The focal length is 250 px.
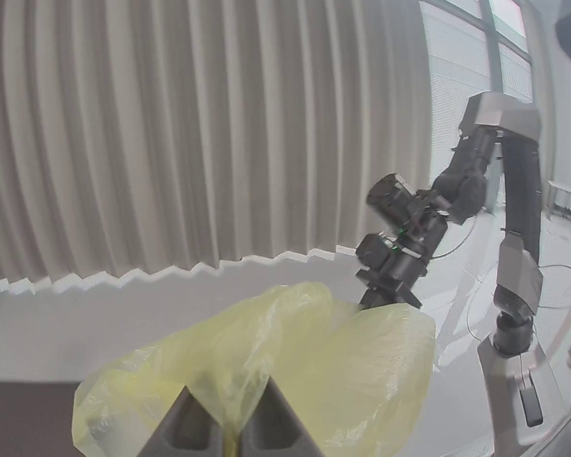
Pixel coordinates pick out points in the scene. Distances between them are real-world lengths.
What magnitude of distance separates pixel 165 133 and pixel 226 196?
1.593 feet

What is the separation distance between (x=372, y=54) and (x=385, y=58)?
8.0cm

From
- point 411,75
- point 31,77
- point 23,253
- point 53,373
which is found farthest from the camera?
point 411,75

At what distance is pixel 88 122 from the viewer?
0.924 m

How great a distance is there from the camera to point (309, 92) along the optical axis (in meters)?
1.277

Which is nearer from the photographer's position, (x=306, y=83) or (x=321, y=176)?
(x=306, y=83)

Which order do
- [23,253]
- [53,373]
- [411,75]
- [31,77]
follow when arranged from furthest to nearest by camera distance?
[411,75]
[23,253]
[31,77]
[53,373]

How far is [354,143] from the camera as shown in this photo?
1.456 m

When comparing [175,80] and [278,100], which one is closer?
[175,80]

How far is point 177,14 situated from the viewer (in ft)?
2.976

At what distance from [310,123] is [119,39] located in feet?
3.674

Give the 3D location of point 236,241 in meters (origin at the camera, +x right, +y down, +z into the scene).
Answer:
(-0.297, 0.083, 1.487)

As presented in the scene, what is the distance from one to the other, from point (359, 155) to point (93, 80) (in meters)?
1.544

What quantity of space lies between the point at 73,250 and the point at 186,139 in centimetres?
94.6

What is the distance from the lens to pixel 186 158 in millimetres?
1216

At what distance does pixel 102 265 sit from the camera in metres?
1.257

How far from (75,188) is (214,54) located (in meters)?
1.074

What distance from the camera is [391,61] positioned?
4.280 ft

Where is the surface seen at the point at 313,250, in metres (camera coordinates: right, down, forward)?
(0.194, 0.149, 1.710)

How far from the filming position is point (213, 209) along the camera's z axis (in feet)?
4.400

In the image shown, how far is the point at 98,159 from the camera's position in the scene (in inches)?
40.15

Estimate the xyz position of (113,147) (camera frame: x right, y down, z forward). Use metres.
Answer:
(-0.881, -0.431, 1.048)
